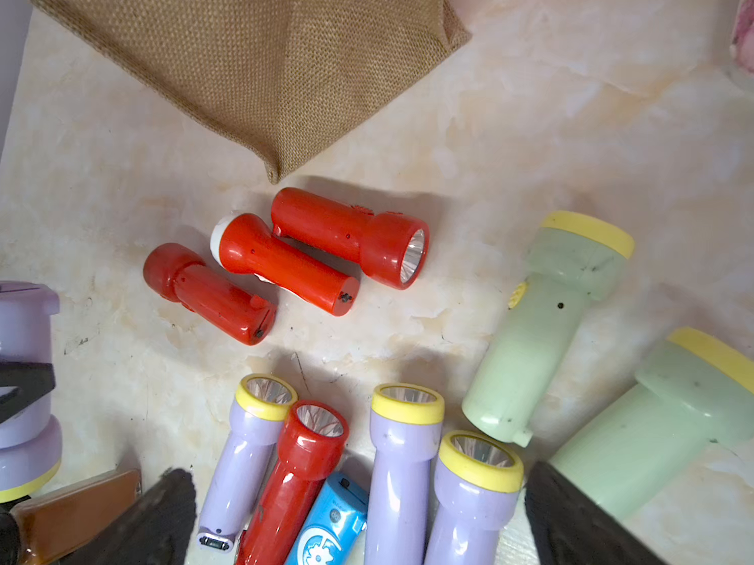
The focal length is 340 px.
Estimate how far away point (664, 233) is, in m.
0.198
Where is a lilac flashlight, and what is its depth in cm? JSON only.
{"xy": [407, 406], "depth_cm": 20.1}
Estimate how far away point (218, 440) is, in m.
0.307
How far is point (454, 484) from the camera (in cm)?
18.7
